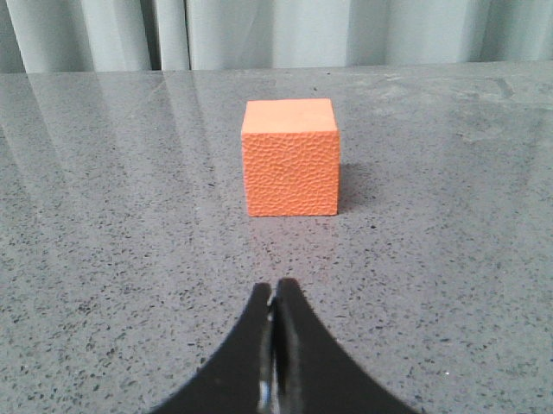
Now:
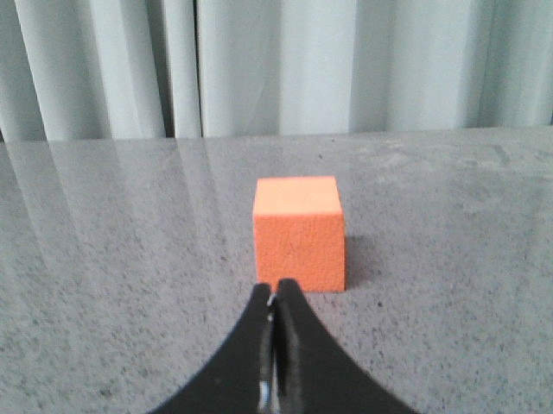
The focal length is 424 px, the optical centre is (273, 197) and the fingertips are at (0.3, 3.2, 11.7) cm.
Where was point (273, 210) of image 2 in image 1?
[263, 129]
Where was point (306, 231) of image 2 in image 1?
[298, 151]
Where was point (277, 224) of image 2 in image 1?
[268, 144]
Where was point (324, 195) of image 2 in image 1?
[318, 115]
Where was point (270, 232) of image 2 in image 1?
[259, 151]
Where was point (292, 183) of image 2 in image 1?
[284, 104]
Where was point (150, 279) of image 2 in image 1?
[134, 203]
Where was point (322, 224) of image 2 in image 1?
[316, 144]
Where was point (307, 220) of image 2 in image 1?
[300, 139]
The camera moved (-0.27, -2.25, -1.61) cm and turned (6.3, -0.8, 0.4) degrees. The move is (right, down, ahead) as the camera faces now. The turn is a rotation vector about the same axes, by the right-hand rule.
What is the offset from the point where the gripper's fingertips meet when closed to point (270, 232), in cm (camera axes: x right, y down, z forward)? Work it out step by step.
Match in image 1: (259, 151)
Lens distortion: small
With the camera's turn undone = (259, 151) rotated by (-6.3, 0.8, -0.4) degrees = (265, 198)
Disparity in y = 198 - 232 = -34 px
Pixels from centre = 198 - 197 = 1 px
Depth = (focal length * move down - pixels from centre * move ahead) / disparity = (424 * (-2.25) - 1 * (-1.61)) / (-34) = (-954 - (-1.61)) / (-34) = -952.39 / (-34) = 28.0 cm
Right of the camera = (x - centre x) * depth / focal length = (270 - 273) * 28.0 / 424 = -0.2 cm
Down from the camera = (y - centre y) * depth / focal length = (232 - 197) * 28.0 / 424 = 2.3 cm
From the fingertips = (right, down, depth) - fingertips = (-0.2, 2.3, 28.0) - (0.3, 3.2, 11.7) = (-0.5, -0.9, 16.3) cm
Between the fingers? no
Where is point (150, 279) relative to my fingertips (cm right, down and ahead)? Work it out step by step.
Match in image 1: (134, 203)
Lens distortion: small
With the camera's turn undone = (134, 203) rotated by (-6.3, 0.8, -0.4) degrees = (140, 251)
Disparity in y = 251 - 279 = -28 px
Pixels from centre = 251 - 197 = 54 px
Depth = (focal length * move down - pixels from centre * move ahead) / disparity = (424 * (-2.25) - 54 * (-1.61)) / (-28) = (-954 - (-86.94)) / (-28) = -867.06 / (-28) = 31.0 cm
Right of the camera = (x - centre x) * depth / focal length = (150 - 273) * 31.0 / 424 = -9.0 cm
Down from the camera = (y - centre y) * depth / focal length = (279 - 197) * 31.0 / 424 = 6.0 cm
From the fingertips = (right, down, depth) - fingertips = (-9.0, 6.0, 31.0) - (0.3, 3.2, 11.7) = (-9.3, 2.8, 19.3) cm
Between the fingers? no
